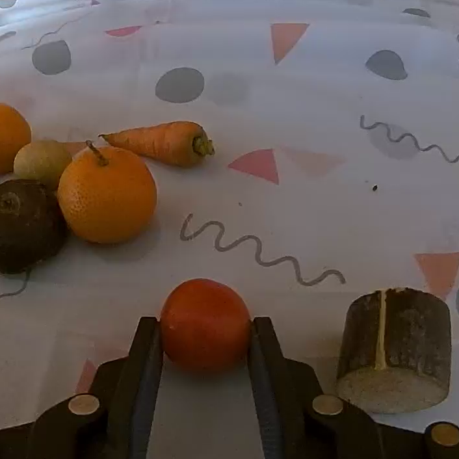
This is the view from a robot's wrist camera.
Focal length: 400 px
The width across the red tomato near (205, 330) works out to 1.0in.
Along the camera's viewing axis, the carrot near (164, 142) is 7.1in out.
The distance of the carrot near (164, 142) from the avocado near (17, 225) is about 3.0in.
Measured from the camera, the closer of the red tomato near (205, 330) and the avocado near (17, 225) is the red tomato.
